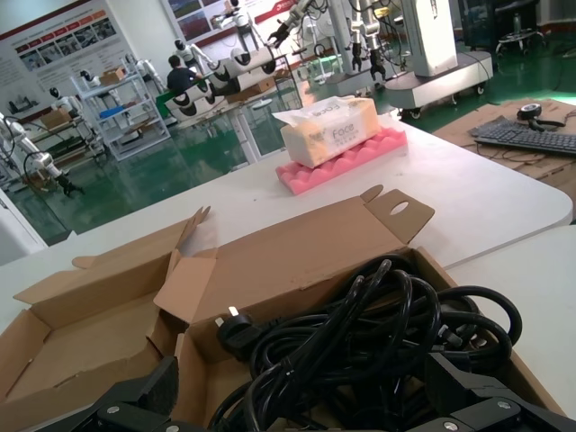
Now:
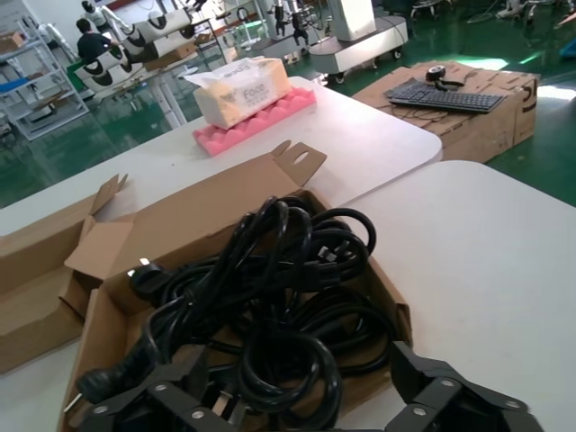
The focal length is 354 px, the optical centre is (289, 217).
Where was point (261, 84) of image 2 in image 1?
[351, 124]
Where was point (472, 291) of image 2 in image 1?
out of view
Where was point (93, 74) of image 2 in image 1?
[180, 105]
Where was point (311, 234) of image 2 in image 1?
[440, 315]
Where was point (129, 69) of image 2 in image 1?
[212, 101]
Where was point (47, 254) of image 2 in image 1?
[133, 282]
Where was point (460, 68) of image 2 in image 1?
[559, 107]
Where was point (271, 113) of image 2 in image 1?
[359, 154]
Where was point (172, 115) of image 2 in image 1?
[247, 145]
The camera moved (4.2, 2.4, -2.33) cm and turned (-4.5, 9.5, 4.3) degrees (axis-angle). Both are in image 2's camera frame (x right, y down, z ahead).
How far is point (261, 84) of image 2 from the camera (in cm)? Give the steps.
Match in image 1: (351, 124)
Lens distortion: small
With the camera's turn undone = (351, 124) rotated by (4.5, -9.5, -4.3) degrees = (284, 93)
Parallax in x = 284 - 261 = 23 px
Pixels from centre = 284 - 289 = -5 px
Depth = (focal length × move right - pixels from centre × move ahead) / parallax = (354 × 4.2 - (-5) × (-2.33)) / 23 = (1486.8 - 11.65) / 23 = 1475.15 / 23 = 64.1 cm
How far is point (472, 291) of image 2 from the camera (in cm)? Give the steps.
Match in image 1: out of view, so can't triangulate
Depth by eye ≈ 26.6 cm
